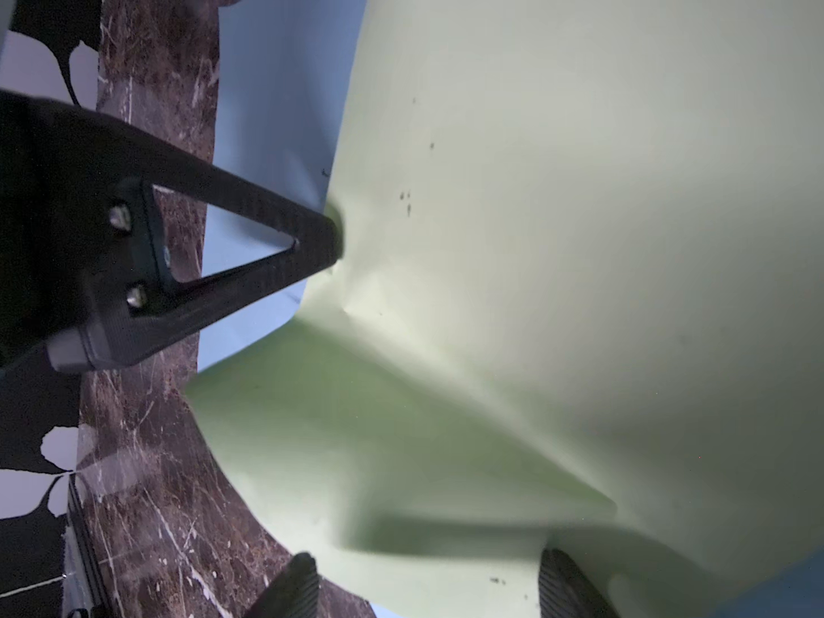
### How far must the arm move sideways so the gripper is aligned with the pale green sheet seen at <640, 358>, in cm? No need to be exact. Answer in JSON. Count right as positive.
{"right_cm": 4}

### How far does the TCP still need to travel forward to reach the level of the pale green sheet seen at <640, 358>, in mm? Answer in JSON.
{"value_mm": 7}

